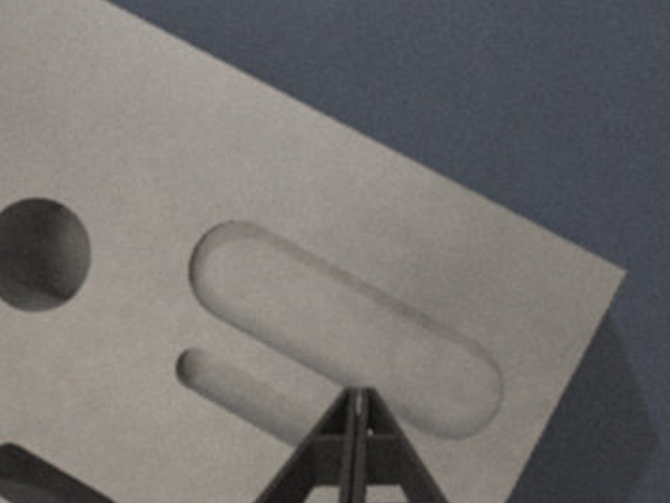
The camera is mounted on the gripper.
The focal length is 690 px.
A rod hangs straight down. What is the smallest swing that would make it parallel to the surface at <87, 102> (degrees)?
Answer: ~90°
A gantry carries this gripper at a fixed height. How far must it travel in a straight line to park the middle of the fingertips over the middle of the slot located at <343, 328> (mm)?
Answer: ~16 mm
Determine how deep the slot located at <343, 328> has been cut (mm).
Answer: ~4 mm
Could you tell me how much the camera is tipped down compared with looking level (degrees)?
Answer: ~81°
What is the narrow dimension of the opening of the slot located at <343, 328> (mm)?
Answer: ~28 mm
